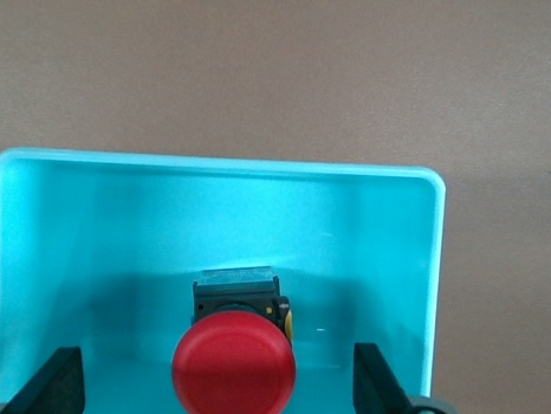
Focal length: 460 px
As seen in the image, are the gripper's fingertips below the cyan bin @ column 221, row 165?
yes
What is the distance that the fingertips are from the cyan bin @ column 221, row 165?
about 7.0 cm
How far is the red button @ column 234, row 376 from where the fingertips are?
about 2.7 cm
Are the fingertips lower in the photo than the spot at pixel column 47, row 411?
no
